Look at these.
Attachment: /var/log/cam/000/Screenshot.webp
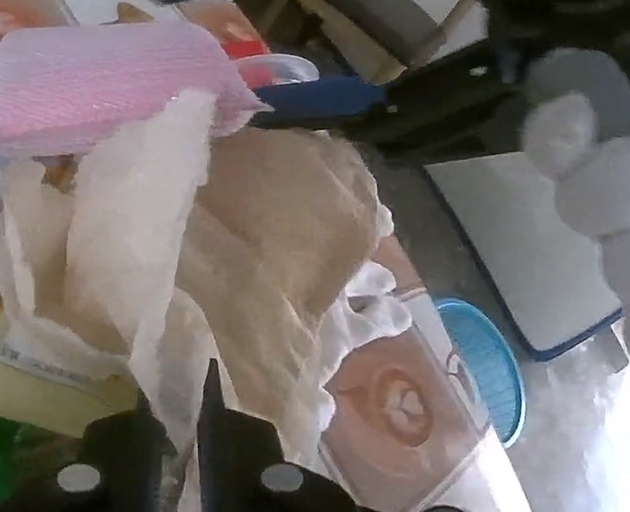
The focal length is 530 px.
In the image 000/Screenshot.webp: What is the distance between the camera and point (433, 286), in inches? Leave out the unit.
48.1
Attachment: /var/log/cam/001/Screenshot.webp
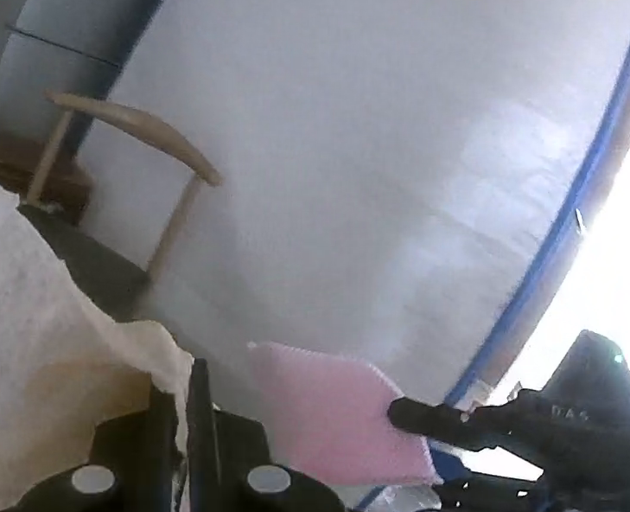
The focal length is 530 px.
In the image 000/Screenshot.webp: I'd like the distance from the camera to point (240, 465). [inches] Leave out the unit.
3.3
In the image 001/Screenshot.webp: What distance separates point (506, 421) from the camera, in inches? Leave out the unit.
9.7
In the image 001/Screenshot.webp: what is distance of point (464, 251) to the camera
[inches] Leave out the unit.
49.9
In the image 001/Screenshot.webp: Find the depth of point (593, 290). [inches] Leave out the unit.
101.6
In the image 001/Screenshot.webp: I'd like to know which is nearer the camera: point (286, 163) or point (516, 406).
point (516, 406)
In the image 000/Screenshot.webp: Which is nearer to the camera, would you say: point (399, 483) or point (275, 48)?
point (399, 483)
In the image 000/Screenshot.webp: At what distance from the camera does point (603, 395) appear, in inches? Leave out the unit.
59.6
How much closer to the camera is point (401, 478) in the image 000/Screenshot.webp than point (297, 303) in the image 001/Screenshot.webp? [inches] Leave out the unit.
45.5
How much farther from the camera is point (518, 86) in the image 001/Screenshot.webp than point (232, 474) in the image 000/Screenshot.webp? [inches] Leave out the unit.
45.9
